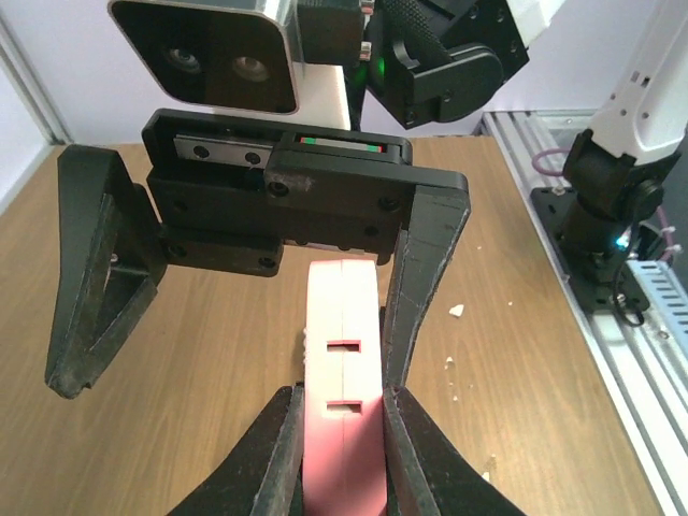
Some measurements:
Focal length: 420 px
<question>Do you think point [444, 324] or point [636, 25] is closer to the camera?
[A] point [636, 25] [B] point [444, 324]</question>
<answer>B</answer>
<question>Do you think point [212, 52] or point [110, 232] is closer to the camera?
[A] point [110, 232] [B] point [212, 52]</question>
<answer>B</answer>
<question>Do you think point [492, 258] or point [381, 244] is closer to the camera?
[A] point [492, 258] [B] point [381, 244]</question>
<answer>B</answer>
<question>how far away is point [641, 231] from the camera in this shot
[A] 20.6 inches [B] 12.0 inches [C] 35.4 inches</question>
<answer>A</answer>
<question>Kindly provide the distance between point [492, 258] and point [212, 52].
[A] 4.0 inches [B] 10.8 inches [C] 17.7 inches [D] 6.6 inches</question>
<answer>C</answer>
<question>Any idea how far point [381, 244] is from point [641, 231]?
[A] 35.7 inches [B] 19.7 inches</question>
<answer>B</answer>
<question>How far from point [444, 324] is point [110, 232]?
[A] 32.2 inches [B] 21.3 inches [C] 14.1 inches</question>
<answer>C</answer>
